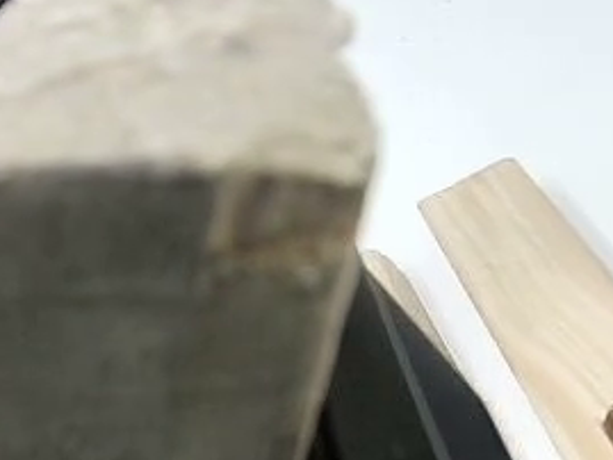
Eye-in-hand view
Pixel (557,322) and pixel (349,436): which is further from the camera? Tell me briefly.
For pixel (557,322) versus pixel (349,436), the deeper object is pixel (557,322).
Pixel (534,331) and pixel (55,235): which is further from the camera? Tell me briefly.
For pixel (534,331) versus pixel (55,235), the deeper object is pixel (534,331).
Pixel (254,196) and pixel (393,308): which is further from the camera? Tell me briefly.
For pixel (254,196) versus pixel (393,308), the deeper object is pixel (393,308).
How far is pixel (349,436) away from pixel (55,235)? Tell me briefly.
A straight line from pixel (349,436) to pixel (55,235) would be 0.029 metres long.
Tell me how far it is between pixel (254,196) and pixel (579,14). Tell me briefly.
The distance separating pixel (254,196) and pixel (579,14) is roughly 0.283 metres.
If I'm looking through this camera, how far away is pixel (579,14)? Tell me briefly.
Pixel (579,14) sits 0.294 metres from the camera.
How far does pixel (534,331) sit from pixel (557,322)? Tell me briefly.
The vector from pixel (557,322) to pixel (534,331) has a length of 0.006 metres.
